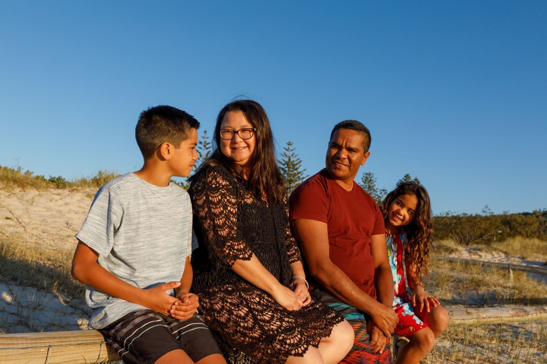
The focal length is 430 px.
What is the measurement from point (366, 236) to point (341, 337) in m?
0.97

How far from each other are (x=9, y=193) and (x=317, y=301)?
27.6ft

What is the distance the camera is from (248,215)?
8.55 ft

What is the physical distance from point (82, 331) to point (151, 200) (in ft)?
2.37

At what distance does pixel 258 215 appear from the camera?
266cm

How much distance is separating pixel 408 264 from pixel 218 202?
200 cm

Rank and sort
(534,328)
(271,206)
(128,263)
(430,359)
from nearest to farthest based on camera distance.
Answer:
(128,263) < (271,206) < (430,359) < (534,328)

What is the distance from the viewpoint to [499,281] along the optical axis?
27.3 feet

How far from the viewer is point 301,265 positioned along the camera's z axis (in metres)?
2.90

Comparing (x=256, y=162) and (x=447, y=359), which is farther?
(x=447, y=359)

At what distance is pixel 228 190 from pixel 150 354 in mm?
998

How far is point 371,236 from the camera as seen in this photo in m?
3.43

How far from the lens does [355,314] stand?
283 cm

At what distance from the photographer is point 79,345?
6.62ft

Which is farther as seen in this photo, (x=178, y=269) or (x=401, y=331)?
(x=401, y=331)

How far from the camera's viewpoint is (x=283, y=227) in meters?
2.87

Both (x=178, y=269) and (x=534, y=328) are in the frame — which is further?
(x=534, y=328)

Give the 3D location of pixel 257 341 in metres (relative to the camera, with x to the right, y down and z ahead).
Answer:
(-0.09, 0.84, 2.24)

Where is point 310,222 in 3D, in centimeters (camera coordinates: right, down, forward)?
(26, 28, 299)

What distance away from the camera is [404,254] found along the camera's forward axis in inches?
147

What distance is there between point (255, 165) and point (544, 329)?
4696 mm

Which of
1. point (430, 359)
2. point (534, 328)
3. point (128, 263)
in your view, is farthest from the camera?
point (534, 328)

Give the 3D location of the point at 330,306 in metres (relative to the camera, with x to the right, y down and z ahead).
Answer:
(0.38, 0.84, 2.89)
